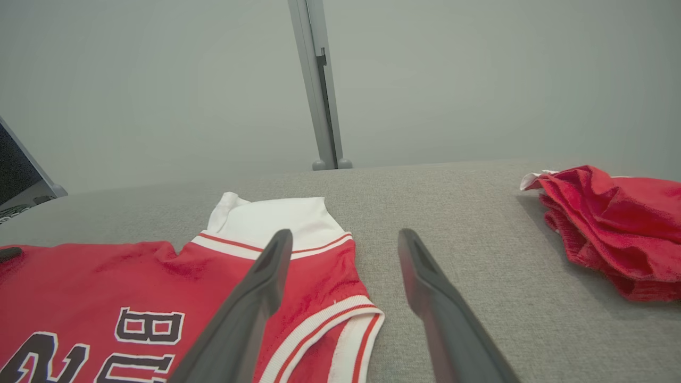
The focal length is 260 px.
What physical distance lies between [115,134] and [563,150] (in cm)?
122.3

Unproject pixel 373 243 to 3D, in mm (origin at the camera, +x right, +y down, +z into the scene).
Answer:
(33, 29, 243)

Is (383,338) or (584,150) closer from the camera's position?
(383,338)

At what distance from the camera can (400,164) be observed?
2.316ft

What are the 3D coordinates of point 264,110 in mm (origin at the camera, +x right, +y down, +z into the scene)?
(-192, -263, 674)

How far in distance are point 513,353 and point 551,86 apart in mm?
646

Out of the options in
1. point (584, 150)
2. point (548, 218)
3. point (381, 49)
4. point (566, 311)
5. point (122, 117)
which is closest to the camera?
point (566, 311)

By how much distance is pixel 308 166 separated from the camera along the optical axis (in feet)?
2.47

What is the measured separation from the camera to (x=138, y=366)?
175mm

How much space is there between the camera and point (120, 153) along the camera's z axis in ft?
2.62

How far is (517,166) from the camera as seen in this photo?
1.104ft

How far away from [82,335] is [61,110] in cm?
89.6

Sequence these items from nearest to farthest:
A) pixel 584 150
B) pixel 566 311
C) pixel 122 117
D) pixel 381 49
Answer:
pixel 566 311 → pixel 381 49 → pixel 584 150 → pixel 122 117

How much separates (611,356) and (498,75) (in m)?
0.59

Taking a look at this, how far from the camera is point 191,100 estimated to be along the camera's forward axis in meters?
0.68

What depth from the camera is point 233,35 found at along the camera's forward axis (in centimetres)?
58.1

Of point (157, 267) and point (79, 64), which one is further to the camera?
point (79, 64)

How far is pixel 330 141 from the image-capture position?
2.338ft

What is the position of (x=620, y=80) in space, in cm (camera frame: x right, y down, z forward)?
(60.5, -28.4, 52.3)

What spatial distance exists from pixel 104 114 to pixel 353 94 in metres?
0.71

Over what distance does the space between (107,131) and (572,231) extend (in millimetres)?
1064

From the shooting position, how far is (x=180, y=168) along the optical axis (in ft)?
2.65

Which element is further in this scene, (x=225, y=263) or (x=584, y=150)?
(x=584, y=150)
